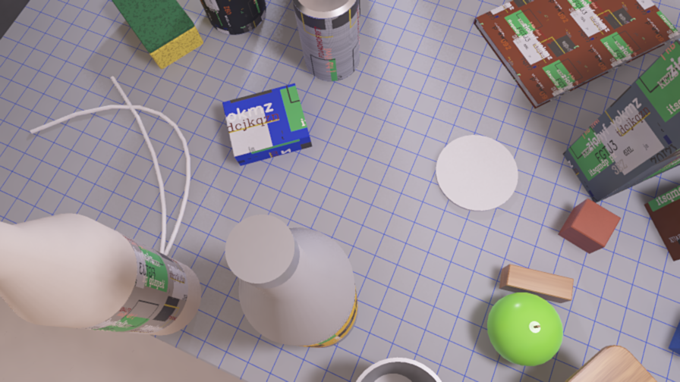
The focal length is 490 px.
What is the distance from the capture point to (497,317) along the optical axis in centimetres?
43.9

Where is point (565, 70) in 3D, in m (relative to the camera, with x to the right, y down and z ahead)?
(0.256, -0.137, 0.552)

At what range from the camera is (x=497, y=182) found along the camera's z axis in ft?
1.712

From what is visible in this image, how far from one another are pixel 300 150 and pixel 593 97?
33.9cm

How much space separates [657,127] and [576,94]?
0.588ft

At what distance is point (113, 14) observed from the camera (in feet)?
2.042

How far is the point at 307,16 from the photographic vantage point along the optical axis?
0.467m

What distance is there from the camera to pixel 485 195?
0.518 metres

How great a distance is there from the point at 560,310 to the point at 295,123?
331 millimetres

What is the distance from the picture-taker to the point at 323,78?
1.860ft

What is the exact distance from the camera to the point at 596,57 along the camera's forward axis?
0.555m

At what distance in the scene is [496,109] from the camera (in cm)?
55.4

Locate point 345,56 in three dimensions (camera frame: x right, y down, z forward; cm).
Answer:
(0.6, -14.7, 53.1)

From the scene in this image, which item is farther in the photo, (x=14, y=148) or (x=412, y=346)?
(x=14, y=148)

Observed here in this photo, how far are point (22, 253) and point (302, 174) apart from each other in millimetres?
305

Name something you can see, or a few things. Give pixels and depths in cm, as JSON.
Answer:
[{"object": "block", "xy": [589, 226], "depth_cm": 47.1}, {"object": "coaster", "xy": [476, 173], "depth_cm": 52.6}, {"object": "bottle", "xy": [292, 282], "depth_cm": 23.2}]

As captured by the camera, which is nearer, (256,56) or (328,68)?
(328,68)

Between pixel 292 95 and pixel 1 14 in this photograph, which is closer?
pixel 292 95
